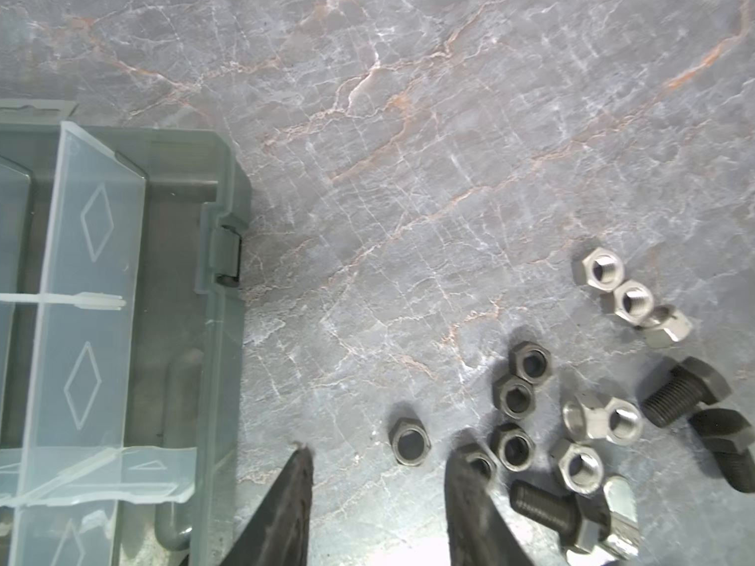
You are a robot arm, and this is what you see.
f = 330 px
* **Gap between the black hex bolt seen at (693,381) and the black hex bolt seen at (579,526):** 0.058 m
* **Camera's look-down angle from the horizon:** 84 degrees
